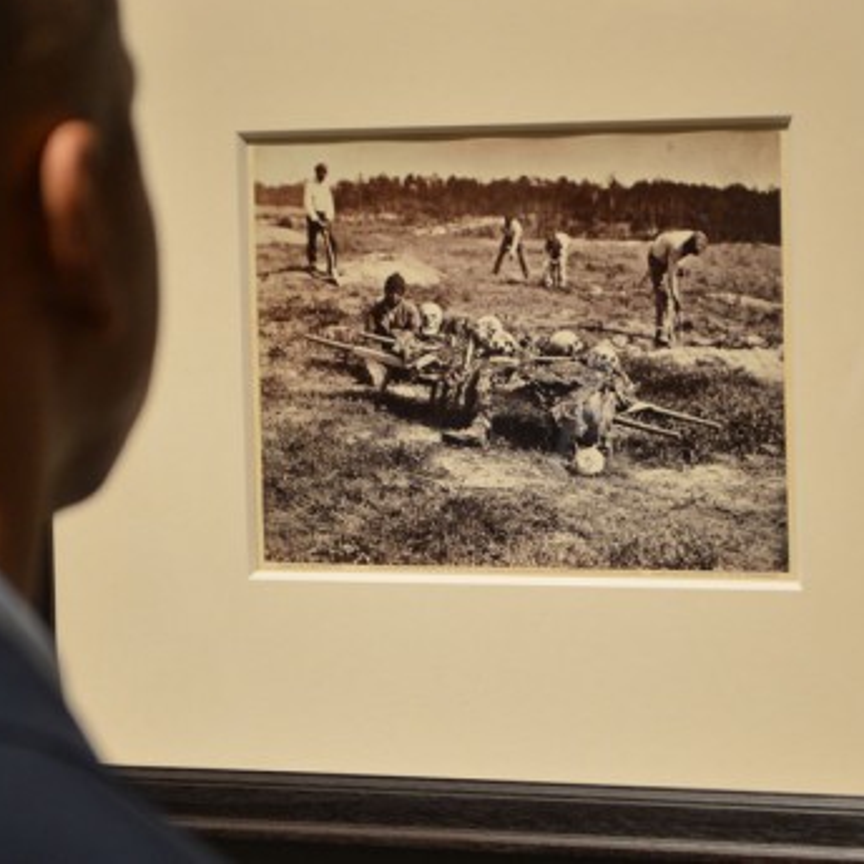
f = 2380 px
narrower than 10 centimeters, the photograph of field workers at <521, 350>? No
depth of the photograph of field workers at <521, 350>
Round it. 40 inches
